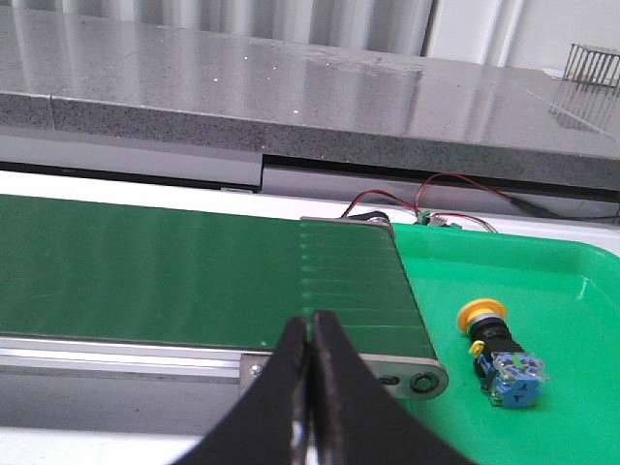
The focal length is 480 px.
Depth check: is the point at x=227, y=446 in front of the point at x=416, y=136 from the camera's point of view? (yes/no) yes
Depth check: is the point at x=450, y=43 in front of the point at x=270, y=298 from the camera's point of view? (yes/no) no
Depth check: is the point at x=580, y=356 in front of the point at x=325, y=119 from the camera's point of view? (yes/no) yes
From where this photo was taken, how far away is the point at x=235, y=418? 7.2 centimeters
